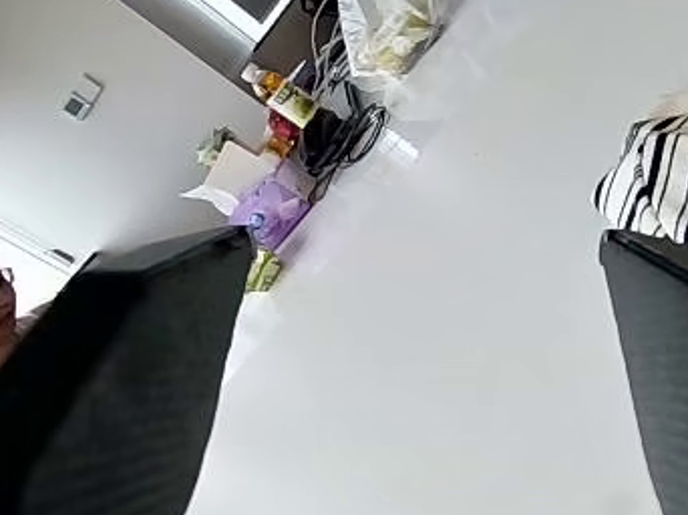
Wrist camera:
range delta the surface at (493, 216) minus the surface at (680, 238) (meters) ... 0.170
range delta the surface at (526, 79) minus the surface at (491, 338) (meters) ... 0.147
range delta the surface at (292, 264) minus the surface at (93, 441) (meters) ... 0.661
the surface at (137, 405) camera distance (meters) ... 0.071
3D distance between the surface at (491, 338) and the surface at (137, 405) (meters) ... 0.241
